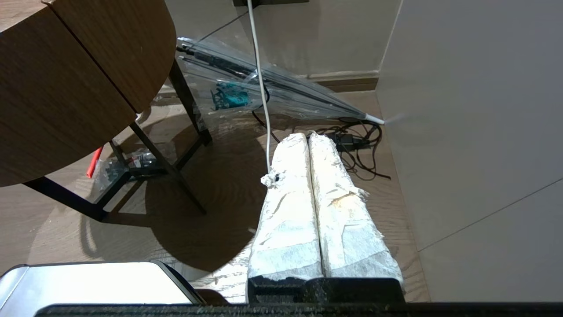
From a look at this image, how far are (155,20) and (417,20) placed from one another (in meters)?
0.480

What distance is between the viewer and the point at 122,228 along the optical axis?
84.8 cm

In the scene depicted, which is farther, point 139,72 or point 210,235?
point 210,235

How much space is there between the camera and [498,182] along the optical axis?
367mm

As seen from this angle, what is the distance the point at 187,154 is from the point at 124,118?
53.7cm

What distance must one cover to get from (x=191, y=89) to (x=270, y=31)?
25.8 cm

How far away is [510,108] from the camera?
0.336 metres

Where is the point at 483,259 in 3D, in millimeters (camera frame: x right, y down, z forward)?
(298, 149, 414)

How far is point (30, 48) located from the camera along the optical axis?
0.245 metres

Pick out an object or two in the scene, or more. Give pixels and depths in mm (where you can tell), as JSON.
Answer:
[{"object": "table", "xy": [66, 87], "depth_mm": 290}, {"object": "clear folded umbrella", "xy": [272, 92]}]

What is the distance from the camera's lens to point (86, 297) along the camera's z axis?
451mm

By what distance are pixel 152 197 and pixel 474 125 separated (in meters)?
0.856

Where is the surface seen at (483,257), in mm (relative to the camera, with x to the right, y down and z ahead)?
(297, 146, 413)

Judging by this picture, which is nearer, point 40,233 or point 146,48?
point 146,48

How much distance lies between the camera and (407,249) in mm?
658

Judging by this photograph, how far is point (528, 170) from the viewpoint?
12.53 inches

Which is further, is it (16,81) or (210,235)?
(210,235)

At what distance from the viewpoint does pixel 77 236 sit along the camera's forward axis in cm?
84.9
